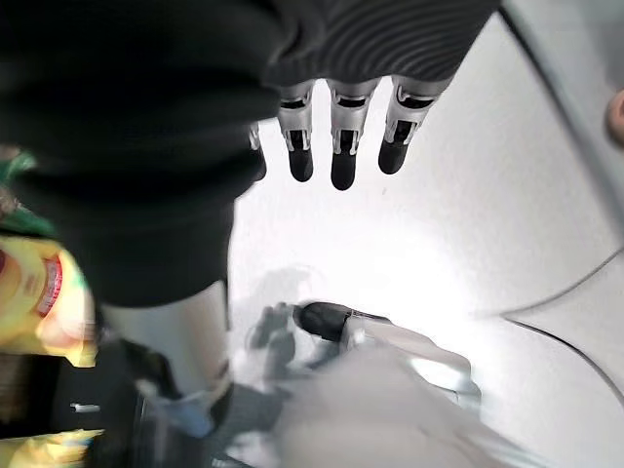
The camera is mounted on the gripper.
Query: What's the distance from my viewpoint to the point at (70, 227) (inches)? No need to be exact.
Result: 2 in
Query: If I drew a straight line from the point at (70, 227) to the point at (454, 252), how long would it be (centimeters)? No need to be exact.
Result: 65 cm
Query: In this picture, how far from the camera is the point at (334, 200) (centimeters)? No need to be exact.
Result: 65 cm
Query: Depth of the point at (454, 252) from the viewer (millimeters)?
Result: 609 mm
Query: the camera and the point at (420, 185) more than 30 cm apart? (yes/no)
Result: Yes
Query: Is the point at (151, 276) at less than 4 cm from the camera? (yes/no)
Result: No
